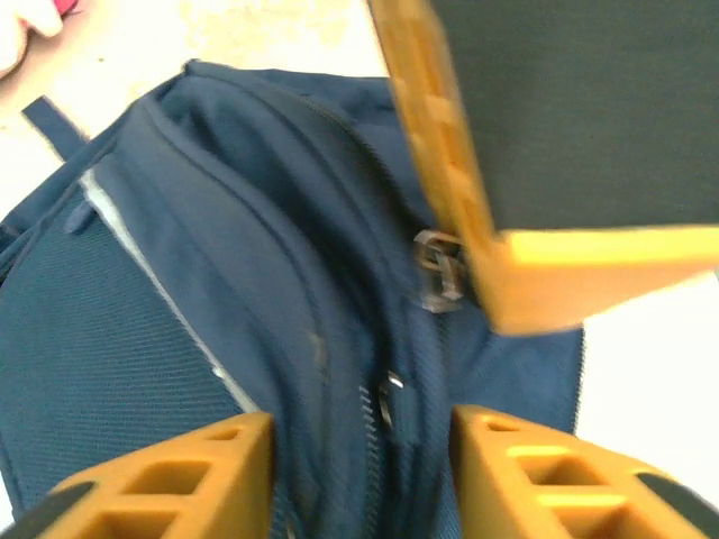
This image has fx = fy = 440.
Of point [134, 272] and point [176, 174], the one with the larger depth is point [134, 272].
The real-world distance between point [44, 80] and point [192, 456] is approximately 45.2 centimetres.
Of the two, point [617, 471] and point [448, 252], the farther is point [448, 252].
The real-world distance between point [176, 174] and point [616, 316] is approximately 22.4 centimetres.
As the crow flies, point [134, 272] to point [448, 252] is 11.8 centimetres.
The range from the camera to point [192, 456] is 7.2 centimetres.
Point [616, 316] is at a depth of 23.1 centimetres.
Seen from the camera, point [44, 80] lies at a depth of 39.0 centimetres.
